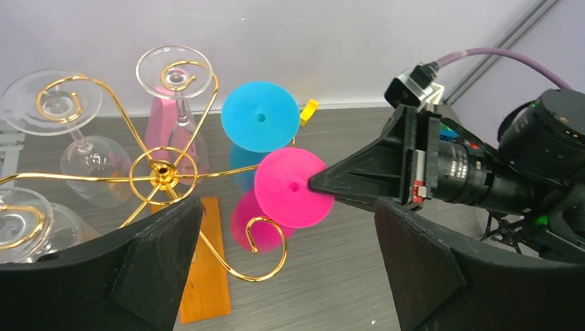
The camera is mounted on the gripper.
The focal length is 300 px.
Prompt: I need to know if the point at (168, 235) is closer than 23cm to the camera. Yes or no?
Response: yes

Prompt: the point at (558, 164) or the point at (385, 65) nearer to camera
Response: That's the point at (558, 164).

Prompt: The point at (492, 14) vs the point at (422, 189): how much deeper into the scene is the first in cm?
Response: Depth difference is 46cm.

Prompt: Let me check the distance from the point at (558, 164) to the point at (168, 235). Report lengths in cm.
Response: The distance is about 28cm.

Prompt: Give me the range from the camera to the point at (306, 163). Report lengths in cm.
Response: The depth is 28cm.

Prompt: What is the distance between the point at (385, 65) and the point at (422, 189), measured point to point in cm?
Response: ~60cm

